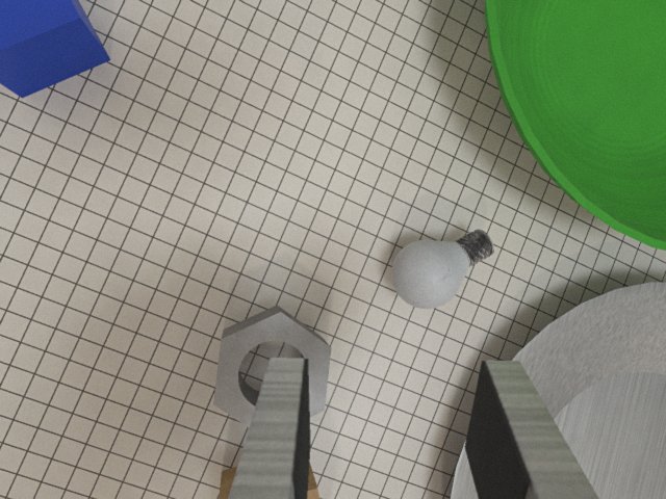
In this image, the block @ x=45, y=44 sits on the gripper's left.
In this image, the bowl @ x=590, y=101 sits on the gripper's right.
In this image, the bulb sits on the gripper's right.
In this image, the spot at pixel x=236, y=46 sits on the gripper's left.
In this image, the spot at pixel x=137, y=15 sits on the gripper's left.
